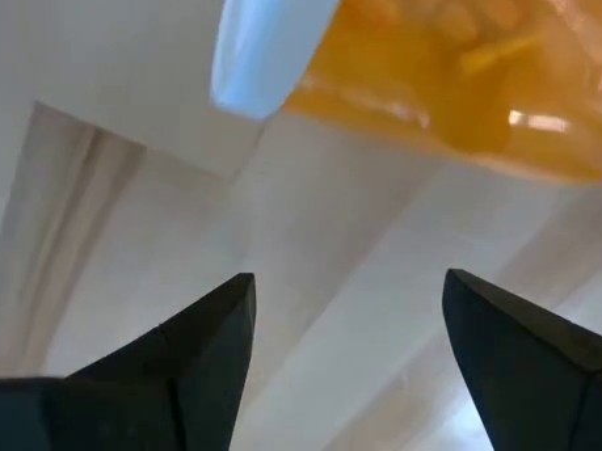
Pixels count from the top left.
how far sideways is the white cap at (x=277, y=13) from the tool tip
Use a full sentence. The lateral offset of the white cap at (x=277, y=13) from the gripper fingertips is 1.5 centimeters to the left.
